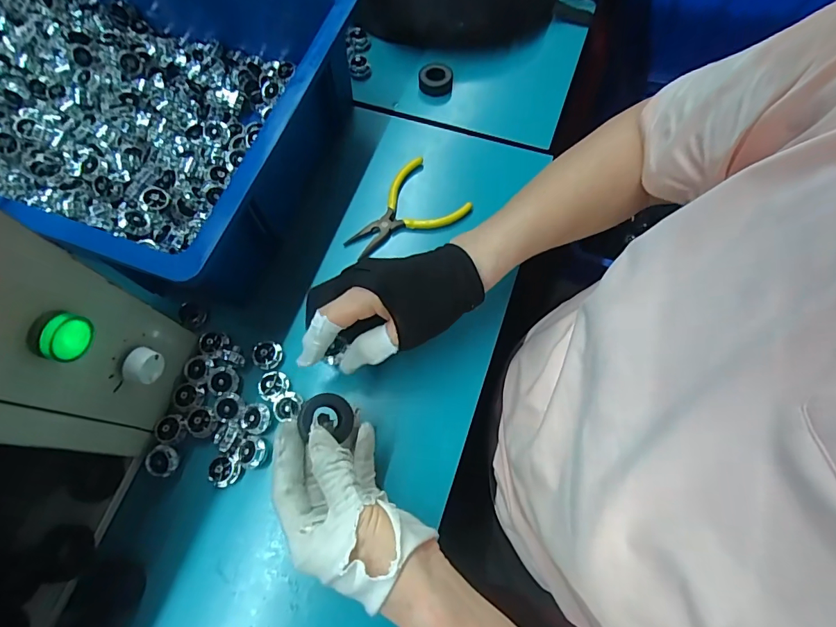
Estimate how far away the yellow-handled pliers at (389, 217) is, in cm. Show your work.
Edges: (423, 159), (344, 245)
Physical size across the line of sight ≈ 11.5 cm
Size in the image = sqrt((423 - 344)^2 + (245 - 159)^2) = 117 px
Focal length ≈ 450 px
Distance = focal length * physical size / size in the image = 450 * 11.5 / 117 = 44.2 cm
